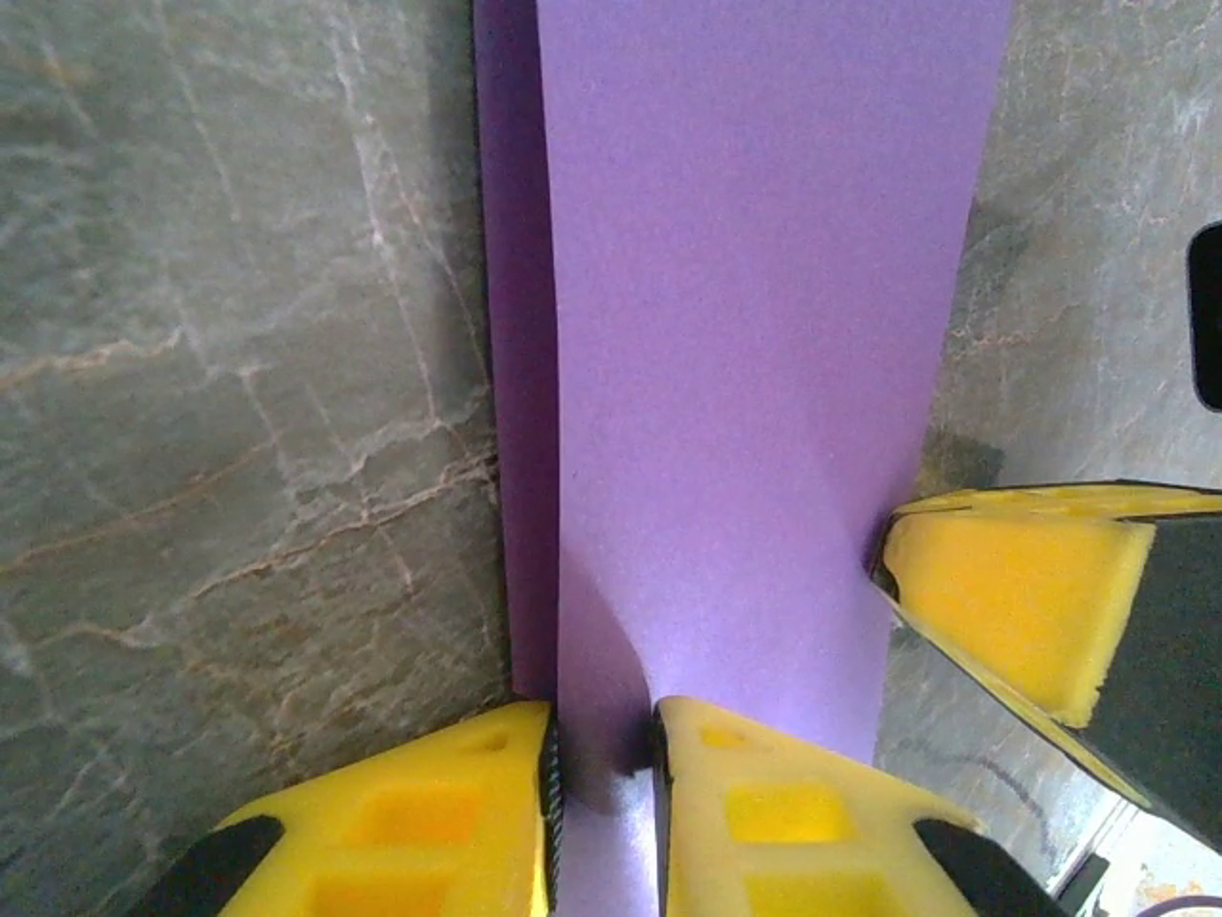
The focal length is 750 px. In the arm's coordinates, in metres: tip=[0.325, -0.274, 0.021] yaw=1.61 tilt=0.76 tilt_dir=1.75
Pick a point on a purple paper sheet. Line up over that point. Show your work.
Purple paper sheet: pixel (760, 163)
Spot straight below the gripper: (584, 718)
Gap right in the image ≈ 0.031 m
Gap up in the image ≈ 0.067 m
Image right, in the arm's axes = (cos(yaw), sin(yaw)) = (cos(1.61), sin(1.61)) = (-0.039, 0.999)
Image up, in the arm's axes = (-sin(yaw), cos(yaw)) = (-0.999, -0.039)
Move = gap right × image right + gap up × image up = 0.031 × (-0.039, 0.999) + 0.067 × (-0.999, -0.039) = (-0.068, 0.028) m
Goal = tip + move = (0.325, -0.274) + (-0.068, 0.028) = (0.257, -0.246) m
Length of the move = √((-0.068)² + 0.028²) = 0.074 m
Lined up before the move (within 0.02 m)? 0.074 ≥ 0.02, so no
